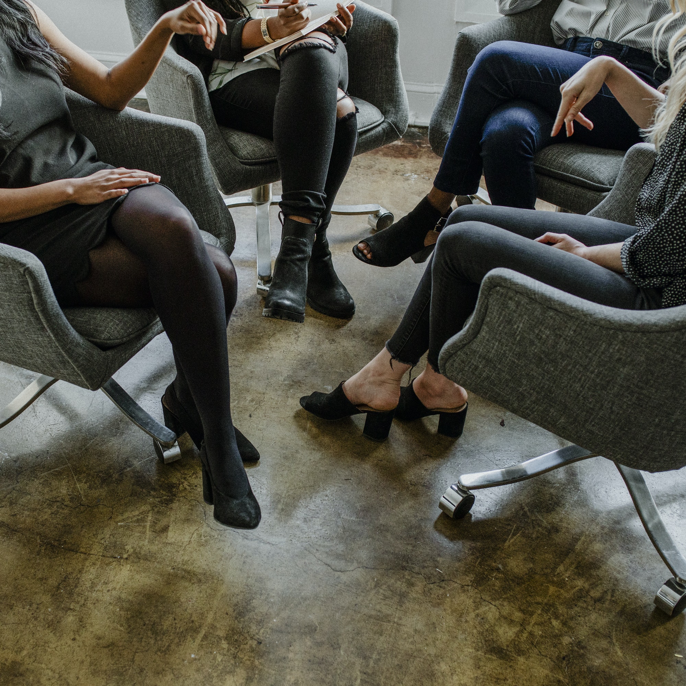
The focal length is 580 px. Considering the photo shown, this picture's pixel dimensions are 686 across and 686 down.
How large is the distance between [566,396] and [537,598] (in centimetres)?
50

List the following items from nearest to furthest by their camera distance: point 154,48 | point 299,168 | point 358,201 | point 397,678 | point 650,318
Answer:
point 650,318 → point 397,678 → point 154,48 → point 299,168 → point 358,201

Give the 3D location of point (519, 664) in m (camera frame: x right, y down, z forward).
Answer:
(0.33, 0.60, 1.08)

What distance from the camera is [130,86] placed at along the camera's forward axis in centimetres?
134

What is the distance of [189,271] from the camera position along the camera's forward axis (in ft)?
3.53

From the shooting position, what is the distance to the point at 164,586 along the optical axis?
115cm

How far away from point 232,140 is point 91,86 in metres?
0.44

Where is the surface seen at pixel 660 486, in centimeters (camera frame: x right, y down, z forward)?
(79, 36, 145)

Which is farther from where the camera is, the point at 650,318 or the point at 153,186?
the point at 153,186

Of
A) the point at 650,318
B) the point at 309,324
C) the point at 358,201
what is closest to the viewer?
the point at 650,318

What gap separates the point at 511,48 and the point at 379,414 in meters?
1.13

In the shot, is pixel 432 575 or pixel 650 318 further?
pixel 432 575

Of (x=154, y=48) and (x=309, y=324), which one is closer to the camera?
(x=154, y=48)

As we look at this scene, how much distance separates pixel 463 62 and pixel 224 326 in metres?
1.37

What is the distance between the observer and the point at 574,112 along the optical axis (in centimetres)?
131

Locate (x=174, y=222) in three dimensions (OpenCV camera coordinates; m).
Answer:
(-0.31, -0.22, 1.08)

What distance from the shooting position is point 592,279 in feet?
3.35

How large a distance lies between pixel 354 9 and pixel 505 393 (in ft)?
4.56

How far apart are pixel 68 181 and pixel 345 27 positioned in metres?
1.00

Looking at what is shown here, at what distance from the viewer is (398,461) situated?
1457 millimetres

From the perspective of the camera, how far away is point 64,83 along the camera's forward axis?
53.4 inches

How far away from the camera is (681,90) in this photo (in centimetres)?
98

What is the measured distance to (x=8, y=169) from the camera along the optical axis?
3.72ft
